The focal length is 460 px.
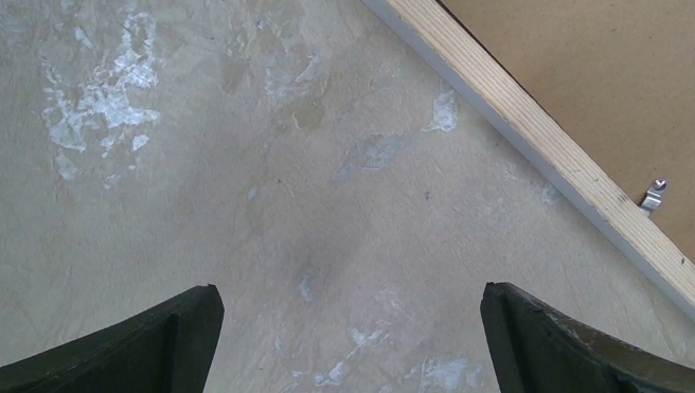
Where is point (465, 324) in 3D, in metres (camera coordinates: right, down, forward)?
(0.061, 0.066, 0.228)

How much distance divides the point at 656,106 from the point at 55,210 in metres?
0.287

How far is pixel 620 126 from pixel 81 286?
26.7cm

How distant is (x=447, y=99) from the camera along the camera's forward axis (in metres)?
0.211

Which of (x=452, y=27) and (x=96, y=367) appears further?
(x=452, y=27)

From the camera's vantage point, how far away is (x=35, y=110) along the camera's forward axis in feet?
0.655

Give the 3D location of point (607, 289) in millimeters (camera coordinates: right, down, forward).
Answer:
(139, 50, 231)

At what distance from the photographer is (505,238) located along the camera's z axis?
0.732 ft

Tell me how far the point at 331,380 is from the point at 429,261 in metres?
0.079

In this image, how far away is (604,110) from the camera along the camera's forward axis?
0.710 feet

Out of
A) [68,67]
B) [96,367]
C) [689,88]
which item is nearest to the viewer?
[96,367]

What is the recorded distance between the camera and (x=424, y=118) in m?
0.212

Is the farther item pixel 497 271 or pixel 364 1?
pixel 497 271

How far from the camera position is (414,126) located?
0.695 ft

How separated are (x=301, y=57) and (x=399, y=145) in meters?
0.059

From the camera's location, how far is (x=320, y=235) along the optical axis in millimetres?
216

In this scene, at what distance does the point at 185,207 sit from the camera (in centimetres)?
21.0

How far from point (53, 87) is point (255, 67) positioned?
84mm

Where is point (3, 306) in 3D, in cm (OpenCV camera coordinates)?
(-15.4, 5.0, 21.1)

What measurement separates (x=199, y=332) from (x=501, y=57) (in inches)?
6.79

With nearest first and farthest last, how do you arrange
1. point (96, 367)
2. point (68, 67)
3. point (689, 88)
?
point (96, 367), point (68, 67), point (689, 88)

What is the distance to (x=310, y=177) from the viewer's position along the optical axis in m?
0.212
